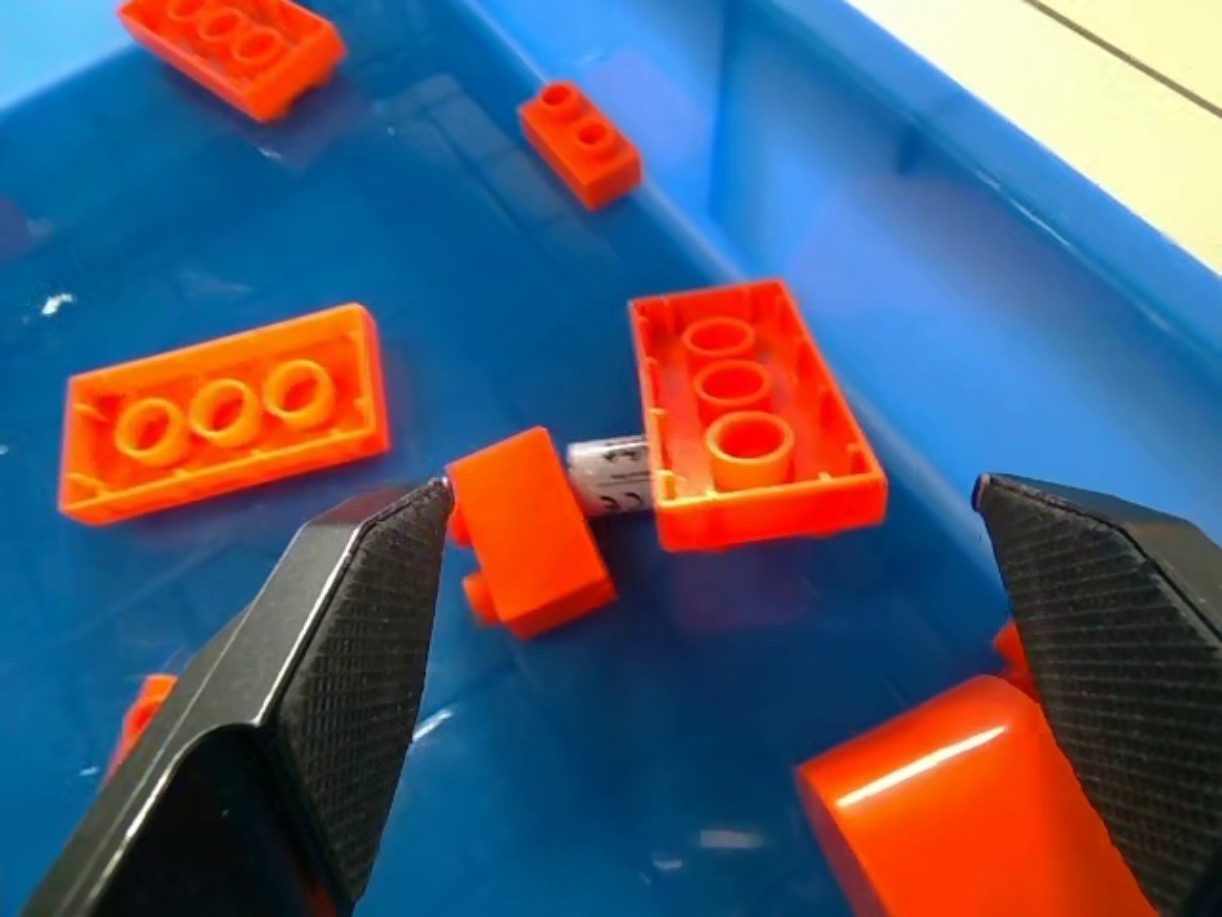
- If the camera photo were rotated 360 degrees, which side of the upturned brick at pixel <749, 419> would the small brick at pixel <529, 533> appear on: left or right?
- left
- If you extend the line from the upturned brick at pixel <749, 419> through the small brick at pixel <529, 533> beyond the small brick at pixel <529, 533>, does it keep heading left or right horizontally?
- left
